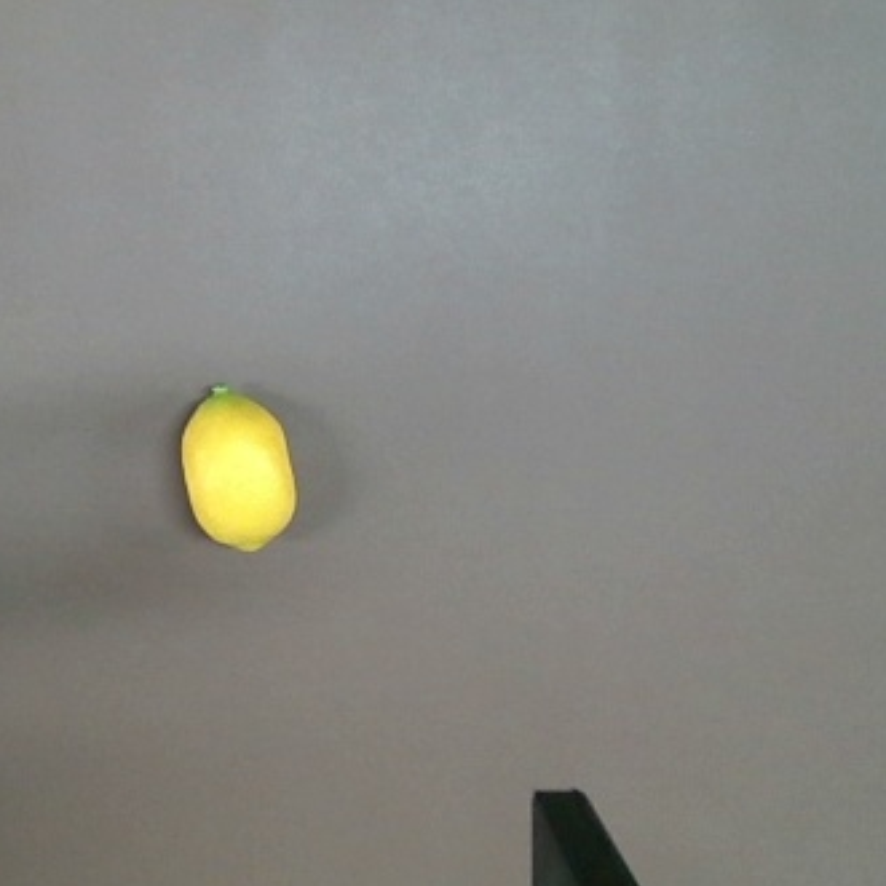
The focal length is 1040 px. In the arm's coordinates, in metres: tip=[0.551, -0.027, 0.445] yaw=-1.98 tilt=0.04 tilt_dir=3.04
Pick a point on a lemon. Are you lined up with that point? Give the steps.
Lemon: at (242, 485)
Where the gripper would land: (262, 428)
Offset right in the picture ≈ -0.011 m
Offset up in the picture ≈ -0.029 m
Picture right, in the arm's axes = (cos(yaw), sin(yaw)) = (cos(-1.98), sin(-1.98)) = (-0.398, -0.917)
Picture up, in the arm's axes = (-sin(yaw), cos(yaw)) = (0.917, -0.398)
Move = offset right * picture right + offset up * picture up = -0.011 * (-0.398, -0.917) + (-0.029) * (0.917, -0.398) = (-0.022, 0.022) m
Goal = tip + move = (0.551, -0.027) + (-0.022, 0.022) = (0.529, -0.005) m
Distance to move = sqrt((-0.022)^2 + 0.022^2) = 0.031 m
Lined up (within 0.02 m)? 0.031 >= 0.02, so no
